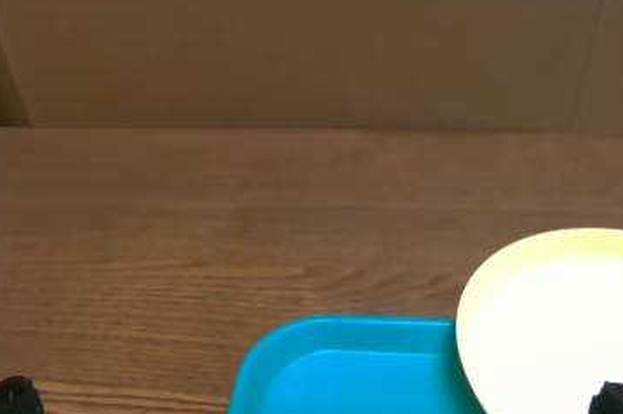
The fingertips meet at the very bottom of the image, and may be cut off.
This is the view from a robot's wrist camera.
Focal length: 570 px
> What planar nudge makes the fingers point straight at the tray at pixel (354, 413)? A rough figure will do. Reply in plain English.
For the TCP to aim directly at the tray, the required in-plane correction is 2 centimeters right and 15 centimeters down.
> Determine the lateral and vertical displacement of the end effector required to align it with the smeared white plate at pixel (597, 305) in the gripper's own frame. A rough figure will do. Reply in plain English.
To line the gripper up with the smeared white plate at pixel (597, 305) in its own frame, it should move 16 centimeters right and 12 centimeters down.
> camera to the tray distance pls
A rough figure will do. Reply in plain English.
The z-distance from the camera to the tray is 28 centimeters.
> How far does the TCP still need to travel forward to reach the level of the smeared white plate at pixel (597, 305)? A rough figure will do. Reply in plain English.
The gripper's remaining advance to be level with the smeared white plate at pixel (597, 305) is 19 centimeters.
